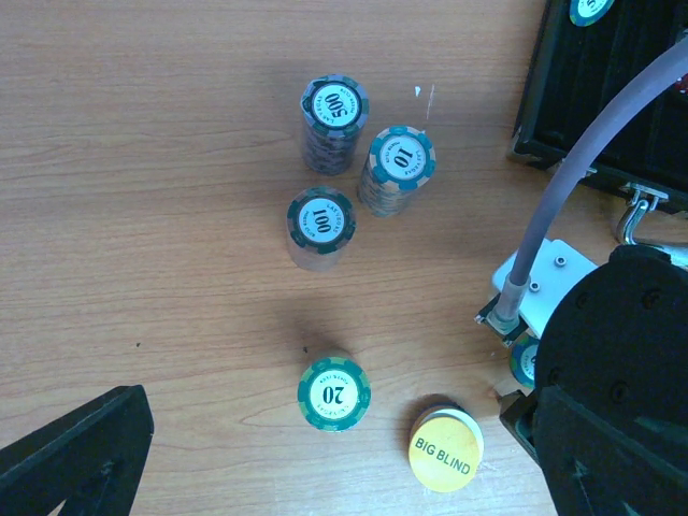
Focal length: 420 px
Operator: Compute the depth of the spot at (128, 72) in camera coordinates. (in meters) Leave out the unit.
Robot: 0.312
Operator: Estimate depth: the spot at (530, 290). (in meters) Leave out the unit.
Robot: 0.210
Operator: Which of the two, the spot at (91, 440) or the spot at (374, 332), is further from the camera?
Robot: spot at (374, 332)
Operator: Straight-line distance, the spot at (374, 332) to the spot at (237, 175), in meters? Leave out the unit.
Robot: 0.152
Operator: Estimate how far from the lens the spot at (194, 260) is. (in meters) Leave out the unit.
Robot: 0.297
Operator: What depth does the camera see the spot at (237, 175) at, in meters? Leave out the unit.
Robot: 0.308
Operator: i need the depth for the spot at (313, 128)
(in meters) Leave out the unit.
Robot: 0.247
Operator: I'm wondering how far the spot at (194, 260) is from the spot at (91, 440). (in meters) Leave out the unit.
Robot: 0.233
